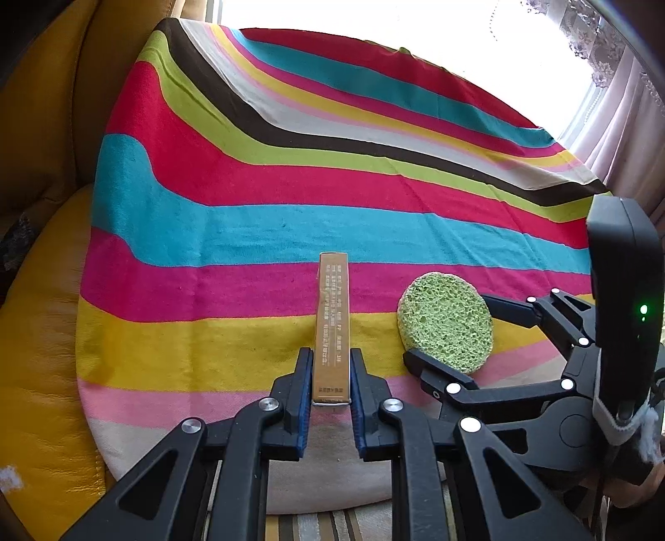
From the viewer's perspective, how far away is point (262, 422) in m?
0.070

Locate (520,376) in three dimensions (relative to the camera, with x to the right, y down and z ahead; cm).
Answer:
(16.7, 7.6, 16.5)

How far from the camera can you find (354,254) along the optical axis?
19.6cm

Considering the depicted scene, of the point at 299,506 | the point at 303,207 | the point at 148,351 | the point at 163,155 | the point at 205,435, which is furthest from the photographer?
the point at 303,207

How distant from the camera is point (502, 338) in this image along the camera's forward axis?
18.1cm

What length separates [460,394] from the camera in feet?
0.324

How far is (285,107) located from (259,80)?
0.204 ft

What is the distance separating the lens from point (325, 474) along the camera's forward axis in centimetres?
11.3

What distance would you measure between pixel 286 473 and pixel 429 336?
4.67 inches

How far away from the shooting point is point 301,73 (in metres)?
0.333

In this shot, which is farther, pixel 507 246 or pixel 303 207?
pixel 507 246

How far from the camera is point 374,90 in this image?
1.242ft

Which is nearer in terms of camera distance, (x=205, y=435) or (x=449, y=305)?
(x=205, y=435)

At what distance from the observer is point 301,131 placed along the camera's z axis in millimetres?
293

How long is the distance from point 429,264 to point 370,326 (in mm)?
84

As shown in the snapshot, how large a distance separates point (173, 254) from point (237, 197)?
0.079m

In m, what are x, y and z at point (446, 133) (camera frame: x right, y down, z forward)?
(0.248, -0.323, 0.423)

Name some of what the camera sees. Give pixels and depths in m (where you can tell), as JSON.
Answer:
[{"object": "striped cloth", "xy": [291, 233], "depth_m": 0.195}, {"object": "yellow leather seat", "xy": [38, 333]}]
